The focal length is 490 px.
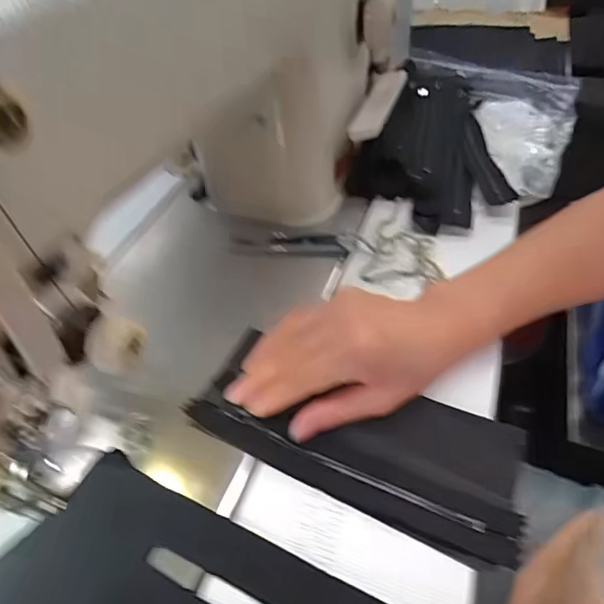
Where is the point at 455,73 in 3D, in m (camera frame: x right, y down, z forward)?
(0.169, -0.252, 0.542)

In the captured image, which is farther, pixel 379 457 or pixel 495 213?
pixel 495 213

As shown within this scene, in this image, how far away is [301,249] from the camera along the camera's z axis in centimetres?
39.3

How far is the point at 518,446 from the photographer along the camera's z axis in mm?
272

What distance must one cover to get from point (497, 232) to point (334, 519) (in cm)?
26.6

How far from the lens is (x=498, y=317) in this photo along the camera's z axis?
308mm

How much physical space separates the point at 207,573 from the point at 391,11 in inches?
16.29

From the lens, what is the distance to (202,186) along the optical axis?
1.450ft

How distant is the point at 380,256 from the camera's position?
1.246 feet

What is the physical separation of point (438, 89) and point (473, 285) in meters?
0.32

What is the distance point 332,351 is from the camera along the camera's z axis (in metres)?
0.27

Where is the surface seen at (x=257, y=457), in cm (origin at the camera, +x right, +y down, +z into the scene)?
(-2.5, 8.8, 27.8)

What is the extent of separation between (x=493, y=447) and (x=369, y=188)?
0.25 m

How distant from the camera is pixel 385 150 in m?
0.42

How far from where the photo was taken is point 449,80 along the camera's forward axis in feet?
1.78

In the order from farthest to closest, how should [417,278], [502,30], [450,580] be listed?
[502,30] → [417,278] → [450,580]

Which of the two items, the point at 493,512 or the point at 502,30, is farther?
the point at 502,30

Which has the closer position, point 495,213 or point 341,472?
point 341,472

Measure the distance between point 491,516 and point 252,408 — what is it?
0.457ft

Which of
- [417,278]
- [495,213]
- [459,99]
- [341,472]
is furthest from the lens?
[459,99]

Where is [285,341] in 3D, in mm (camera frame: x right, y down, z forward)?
(-10, 23, 289)

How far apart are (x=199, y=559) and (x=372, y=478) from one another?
0.10m

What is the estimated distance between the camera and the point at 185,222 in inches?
17.49
